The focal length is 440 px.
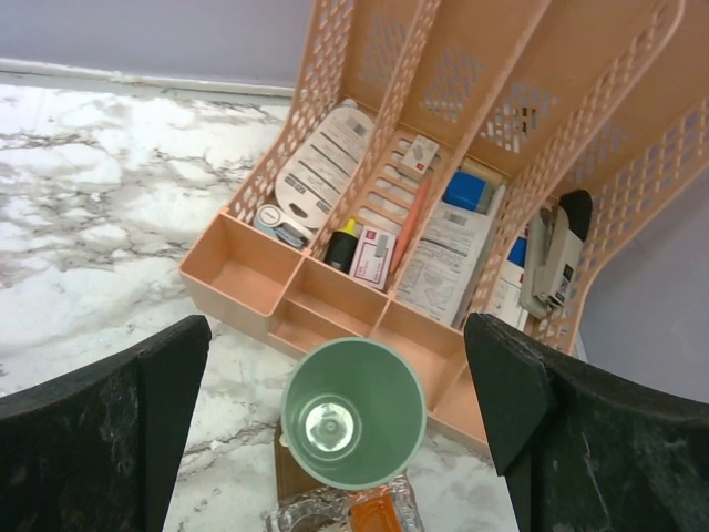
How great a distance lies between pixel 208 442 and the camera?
0.373 m

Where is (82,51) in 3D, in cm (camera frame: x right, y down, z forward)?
(-32.1, -25.3, 50.4)

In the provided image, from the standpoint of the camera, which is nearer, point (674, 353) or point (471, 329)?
point (471, 329)

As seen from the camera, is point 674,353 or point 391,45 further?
point 391,45

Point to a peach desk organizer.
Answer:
(238, 277)

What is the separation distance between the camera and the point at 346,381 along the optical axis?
0.346 meters

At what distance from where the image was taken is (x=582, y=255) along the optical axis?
0.443 m

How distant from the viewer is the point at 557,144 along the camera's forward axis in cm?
41.7

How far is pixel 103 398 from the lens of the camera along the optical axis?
8.5cm

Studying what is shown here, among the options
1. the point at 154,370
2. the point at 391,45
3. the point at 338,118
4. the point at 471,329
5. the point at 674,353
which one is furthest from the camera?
the point at 338,118

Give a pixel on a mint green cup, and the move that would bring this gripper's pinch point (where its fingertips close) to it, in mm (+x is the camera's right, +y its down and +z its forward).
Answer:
(352, 412), offset (4, 107, 229)

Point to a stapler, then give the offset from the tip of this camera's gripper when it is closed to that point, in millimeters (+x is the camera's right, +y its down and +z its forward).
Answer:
(554, 255), offset (208, -31, 291)

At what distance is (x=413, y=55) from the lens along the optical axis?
0.399m

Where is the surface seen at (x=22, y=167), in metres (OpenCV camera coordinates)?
(-0.347, -0.104, 0.448)

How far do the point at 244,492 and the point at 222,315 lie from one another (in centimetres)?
15.2

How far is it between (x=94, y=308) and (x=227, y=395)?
14.9 centimetres

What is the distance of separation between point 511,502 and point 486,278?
33.1cm

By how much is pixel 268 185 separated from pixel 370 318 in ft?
0.570

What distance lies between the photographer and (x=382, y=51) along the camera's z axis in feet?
1.541

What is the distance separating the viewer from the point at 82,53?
50.7 cm
